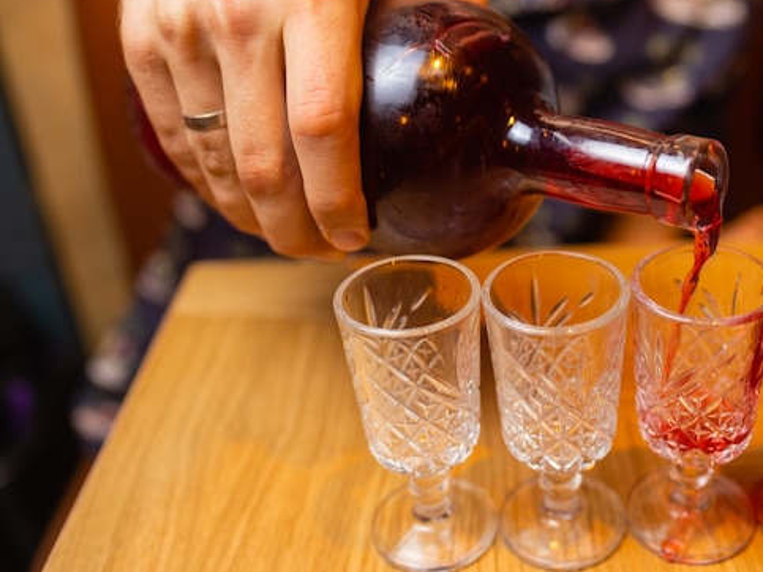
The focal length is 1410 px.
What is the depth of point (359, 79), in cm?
48.0
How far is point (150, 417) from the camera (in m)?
0.575
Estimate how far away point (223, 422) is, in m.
0.570
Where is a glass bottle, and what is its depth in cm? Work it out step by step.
Pixel: (499, 136)
Opposite edges: (364, 92), (721, 209)
Span in the image = √((721 − 364)² + (209 − 92)²) = 376 px
Actual span ≈ 12.9 cm
Distance from the camera = focal length × actual span ÷ span in the image = 1410 × 12.9 ÷ 376 = 48.4 cm
